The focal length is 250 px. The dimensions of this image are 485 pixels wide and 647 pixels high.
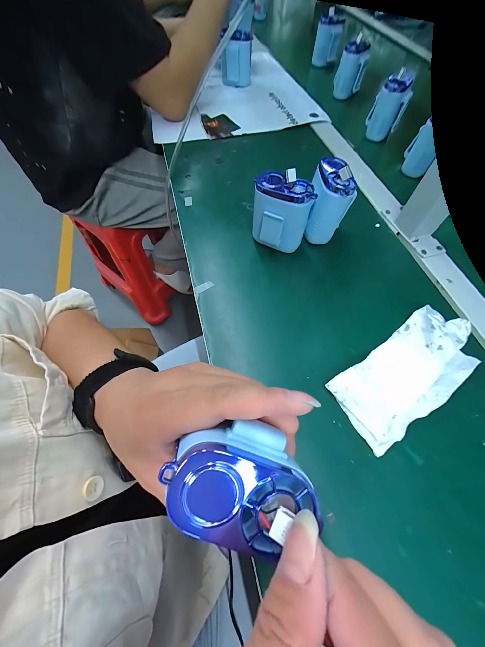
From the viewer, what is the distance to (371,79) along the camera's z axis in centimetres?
56.9

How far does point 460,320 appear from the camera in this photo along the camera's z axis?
24.9 centimetres

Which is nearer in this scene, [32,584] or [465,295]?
[32,584]

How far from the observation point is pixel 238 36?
19.72 inches

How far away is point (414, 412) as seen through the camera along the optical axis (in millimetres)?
240

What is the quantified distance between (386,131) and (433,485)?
0.566m

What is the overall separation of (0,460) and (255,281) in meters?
0.273

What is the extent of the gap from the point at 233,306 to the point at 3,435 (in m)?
0.220

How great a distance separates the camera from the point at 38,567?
0.136m

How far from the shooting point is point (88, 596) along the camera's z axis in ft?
0.463

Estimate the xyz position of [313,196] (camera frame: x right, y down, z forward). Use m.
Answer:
(0.078, -0.140, 0.277)

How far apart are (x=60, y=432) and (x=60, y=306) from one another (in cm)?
17.2

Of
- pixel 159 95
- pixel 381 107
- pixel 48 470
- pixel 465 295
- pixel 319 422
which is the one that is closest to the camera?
pixel 48 470

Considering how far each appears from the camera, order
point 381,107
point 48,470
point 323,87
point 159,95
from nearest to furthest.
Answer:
point 48,470, point 381,107, point 159,95, point 323,87

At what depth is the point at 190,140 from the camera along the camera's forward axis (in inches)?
18.90

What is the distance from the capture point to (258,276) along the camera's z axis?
0.330 meters

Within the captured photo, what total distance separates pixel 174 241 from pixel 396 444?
0.786 metres

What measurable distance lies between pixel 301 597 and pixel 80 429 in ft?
0.584

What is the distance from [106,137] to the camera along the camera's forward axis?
67.4 centimetres

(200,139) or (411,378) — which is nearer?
(411,378)

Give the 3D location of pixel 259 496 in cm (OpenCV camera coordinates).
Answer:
(0.7, 7.4, 10.9)

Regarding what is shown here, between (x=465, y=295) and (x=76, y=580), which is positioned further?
(x=465, y=295)

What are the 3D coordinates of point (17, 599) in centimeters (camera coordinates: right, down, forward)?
(-11.2, 13.7, 12.6)
